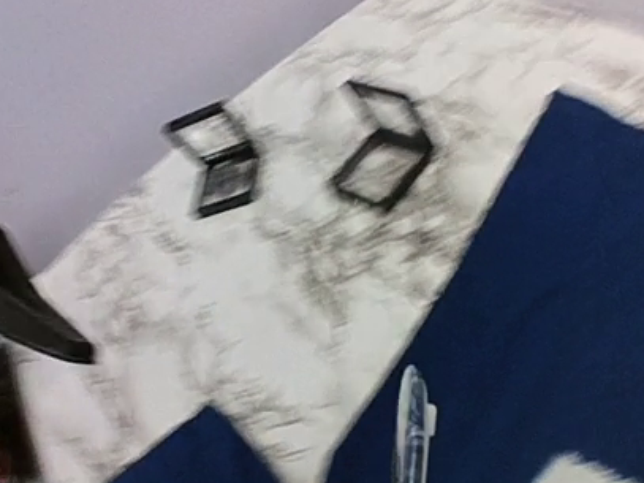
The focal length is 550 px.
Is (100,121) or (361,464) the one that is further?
(100,121)

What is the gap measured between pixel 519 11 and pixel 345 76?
0.197 meters

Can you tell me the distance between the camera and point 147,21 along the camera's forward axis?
0.610 m

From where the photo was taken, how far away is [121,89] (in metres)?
0.633

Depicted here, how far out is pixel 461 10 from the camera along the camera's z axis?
0.549 metres

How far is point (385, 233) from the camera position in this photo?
414 millimetres

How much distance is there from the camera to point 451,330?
1.127 feet

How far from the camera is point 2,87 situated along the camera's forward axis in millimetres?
545

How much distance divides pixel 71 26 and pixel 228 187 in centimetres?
28.8

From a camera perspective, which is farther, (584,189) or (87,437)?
(87,437)

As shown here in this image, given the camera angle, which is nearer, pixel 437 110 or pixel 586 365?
pixel 586 365

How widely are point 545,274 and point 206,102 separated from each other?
0.524 meters

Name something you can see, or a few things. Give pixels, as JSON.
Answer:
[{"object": "brooch", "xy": [409, 439]}]

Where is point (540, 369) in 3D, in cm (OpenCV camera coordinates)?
(13.1, 7.7, 30.4)

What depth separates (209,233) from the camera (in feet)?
1.616

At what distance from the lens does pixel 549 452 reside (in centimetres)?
27.4

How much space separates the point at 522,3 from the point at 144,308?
0.486m

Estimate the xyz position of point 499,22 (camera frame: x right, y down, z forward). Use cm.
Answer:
(17.8, -22.8, 51.2)
